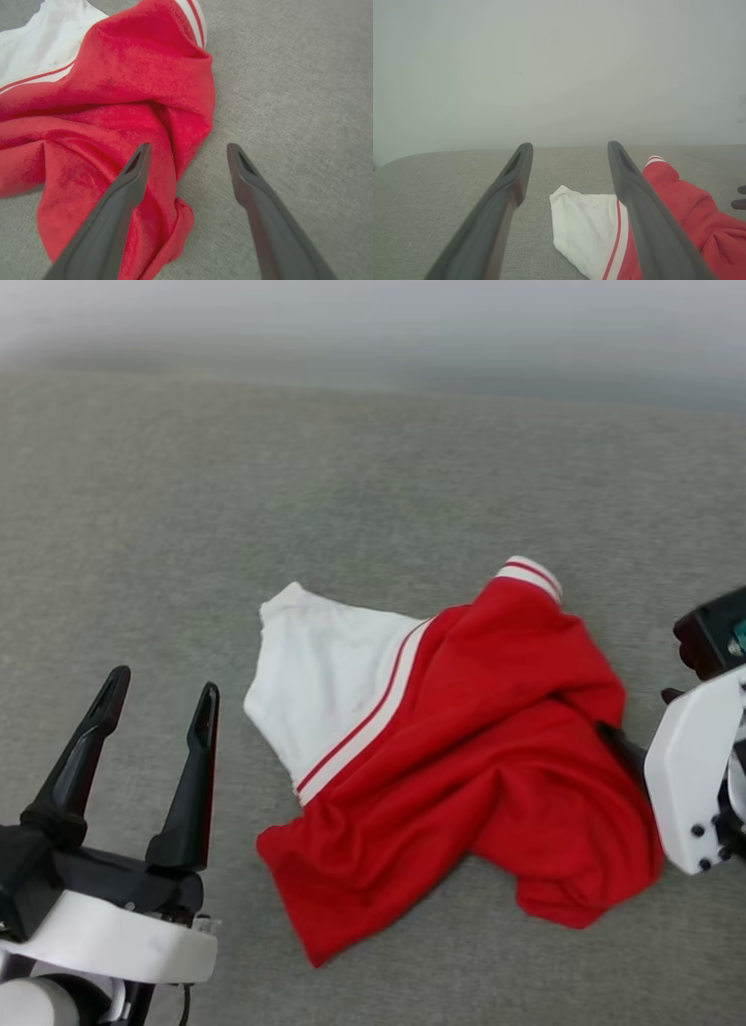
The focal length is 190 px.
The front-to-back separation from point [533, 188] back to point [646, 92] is 27.6 cm.
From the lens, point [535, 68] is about 56.8 cm away.
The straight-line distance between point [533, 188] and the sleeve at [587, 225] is 11.7 cm.
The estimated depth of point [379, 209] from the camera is 30.9 cm.
